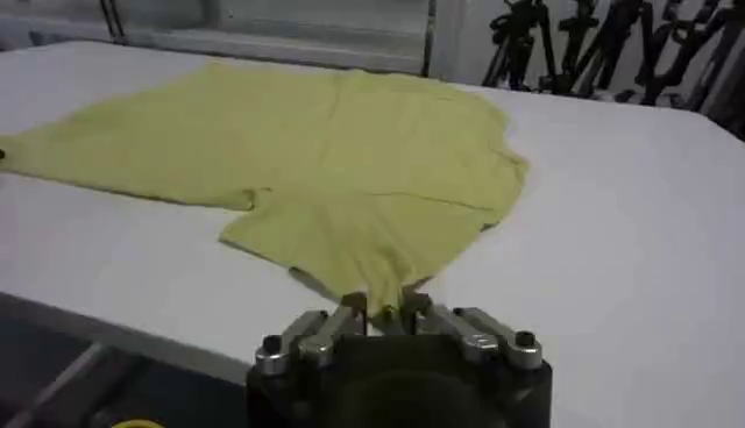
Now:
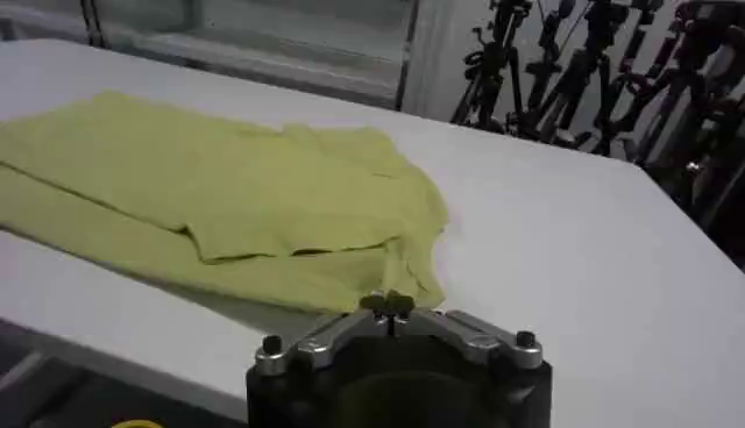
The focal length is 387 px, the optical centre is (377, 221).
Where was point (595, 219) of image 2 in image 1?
[661, 172]
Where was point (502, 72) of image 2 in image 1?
[532, 32]
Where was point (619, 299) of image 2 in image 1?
[707, 254]
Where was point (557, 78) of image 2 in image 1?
[593, 34]
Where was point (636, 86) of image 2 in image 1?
[682, 34]
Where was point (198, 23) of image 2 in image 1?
[216, 17]
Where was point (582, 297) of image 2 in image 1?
[663, 254]
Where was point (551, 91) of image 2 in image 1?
[587, 49]
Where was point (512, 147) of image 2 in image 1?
[556, 105]
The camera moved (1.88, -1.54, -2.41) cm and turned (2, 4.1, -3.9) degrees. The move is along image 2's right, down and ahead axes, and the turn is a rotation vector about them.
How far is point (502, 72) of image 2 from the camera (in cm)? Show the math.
Same point in image 1: (532, 32)
Lens distortion: small
Corrected for the turn = (532, 32) rotated by (-2, -4.1, 3.9) degrees = (510, 63)
Parallax in y = 63 - 72 = -9 px, too small to triangulate
Depth: about 107.5 cm
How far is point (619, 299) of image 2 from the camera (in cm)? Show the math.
Same point in image 1: (707, 254)
Lens distortion: small
Corrected for the turn = (707, 254) rotated by (-2, -4.1, 3.9) degrees = (660, 286)
Parallax in x = 660 - 619 = 41 px
Pixels from centre = 660 - 377 = 283 px
Depth = (focal length * move right - pixels from centre * move ahead) / parallax = (387 * 1.88 - 283 * (-2.41)) / 41 = (727.56 - (-682.03)) / 41 = 1409.59 / 41 = 34.4 cm
